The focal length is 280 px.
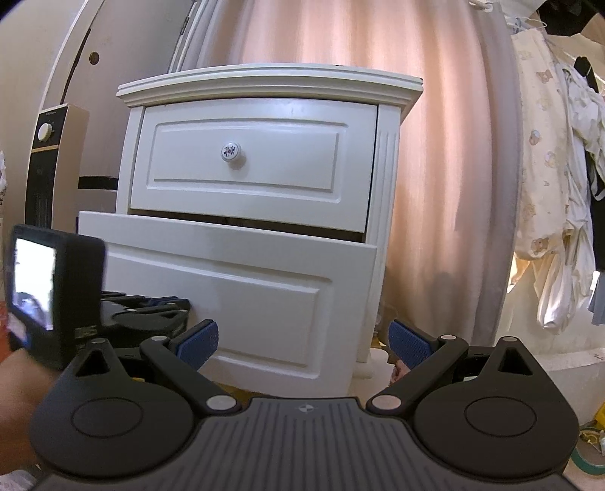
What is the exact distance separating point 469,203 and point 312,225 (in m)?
0.657

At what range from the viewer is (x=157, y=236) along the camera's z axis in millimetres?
239

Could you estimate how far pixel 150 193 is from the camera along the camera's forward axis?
418 millimetres

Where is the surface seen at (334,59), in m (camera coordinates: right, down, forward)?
(0.099, -0.667, 0.774)

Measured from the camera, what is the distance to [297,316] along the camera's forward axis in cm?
23.5

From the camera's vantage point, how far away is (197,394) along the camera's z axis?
0.192 ft

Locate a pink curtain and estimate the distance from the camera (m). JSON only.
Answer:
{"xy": [434, 150], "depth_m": 0.805}

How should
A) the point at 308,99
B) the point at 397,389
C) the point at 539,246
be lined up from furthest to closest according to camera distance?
the point at 539,246 → the point at 308,99 → the point at 397,389

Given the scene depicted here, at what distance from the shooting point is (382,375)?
459 millimetres

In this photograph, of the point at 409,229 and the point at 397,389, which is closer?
the point at 397,389

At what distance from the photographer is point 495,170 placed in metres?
0.738

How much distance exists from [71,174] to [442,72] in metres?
1.166

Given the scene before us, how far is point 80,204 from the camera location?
0.518 meters

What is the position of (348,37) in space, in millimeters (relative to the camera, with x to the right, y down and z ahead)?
(151, -765, 750)

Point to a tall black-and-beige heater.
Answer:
[49,170]

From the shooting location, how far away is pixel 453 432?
4.4 centimetres

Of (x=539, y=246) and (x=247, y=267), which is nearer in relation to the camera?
(x=247, y=267)

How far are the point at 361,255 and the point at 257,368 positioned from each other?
0.460ft

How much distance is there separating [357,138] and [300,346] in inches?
11.48
